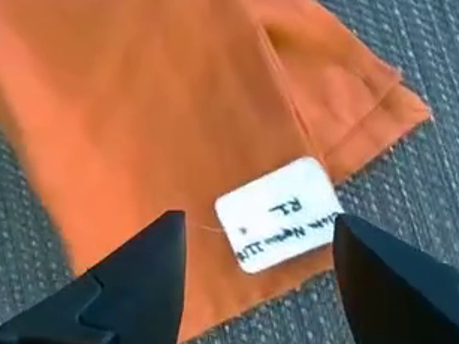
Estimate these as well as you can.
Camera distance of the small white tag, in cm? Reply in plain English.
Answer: Depth: 22.0cm.
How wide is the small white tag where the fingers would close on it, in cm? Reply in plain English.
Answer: Probably around 5.2cm.
